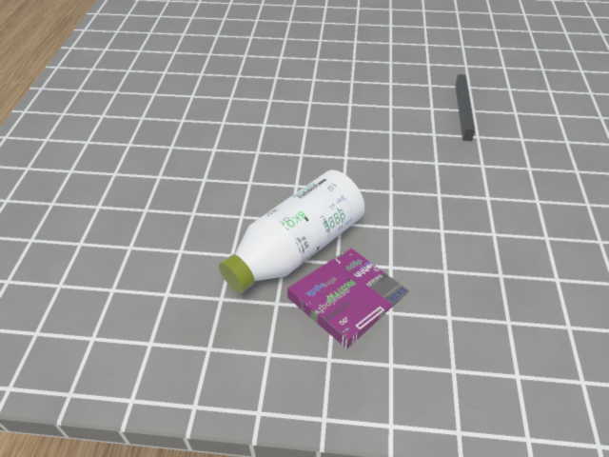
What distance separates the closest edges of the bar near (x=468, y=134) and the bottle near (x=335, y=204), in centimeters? 17.4 cm.
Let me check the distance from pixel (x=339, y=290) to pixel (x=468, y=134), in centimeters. 25.1 cm.
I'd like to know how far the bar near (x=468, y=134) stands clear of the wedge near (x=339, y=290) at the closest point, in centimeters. 19.9 cm.
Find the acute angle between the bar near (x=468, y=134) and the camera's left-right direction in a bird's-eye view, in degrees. 84 deg.
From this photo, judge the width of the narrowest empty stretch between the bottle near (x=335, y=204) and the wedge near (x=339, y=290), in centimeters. 1.0 cm.
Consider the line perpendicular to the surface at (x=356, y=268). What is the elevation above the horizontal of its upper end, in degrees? 80 deg.
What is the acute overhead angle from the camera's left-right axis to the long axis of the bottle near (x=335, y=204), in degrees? 44 deg.
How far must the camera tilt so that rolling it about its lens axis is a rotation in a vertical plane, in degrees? 48 deg.
